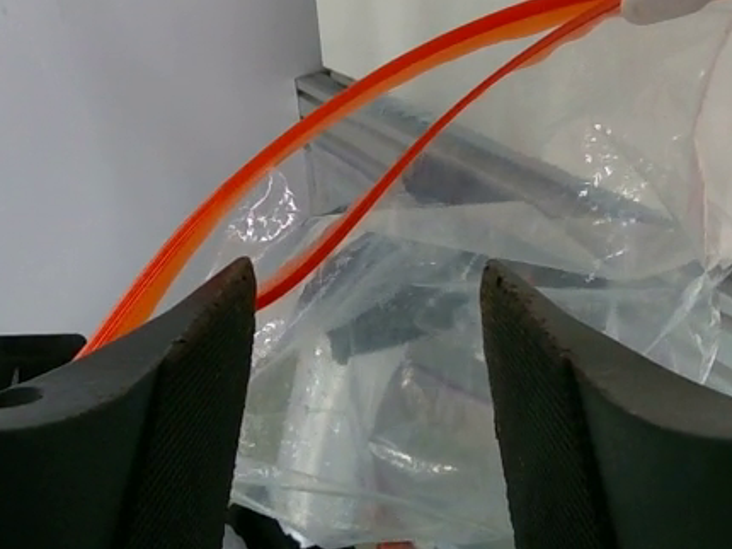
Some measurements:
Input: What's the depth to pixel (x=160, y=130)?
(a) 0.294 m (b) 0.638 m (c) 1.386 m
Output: (b)
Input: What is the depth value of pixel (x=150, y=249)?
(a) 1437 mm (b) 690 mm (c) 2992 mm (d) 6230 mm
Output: (b)
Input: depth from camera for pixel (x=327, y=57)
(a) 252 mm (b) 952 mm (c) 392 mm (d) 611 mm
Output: (d)
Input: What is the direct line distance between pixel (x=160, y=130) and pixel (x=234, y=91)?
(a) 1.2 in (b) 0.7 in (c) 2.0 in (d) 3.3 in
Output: (d)
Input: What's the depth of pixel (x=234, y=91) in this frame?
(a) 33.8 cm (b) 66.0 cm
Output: (b)
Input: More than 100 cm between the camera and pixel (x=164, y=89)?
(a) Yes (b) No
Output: (b)
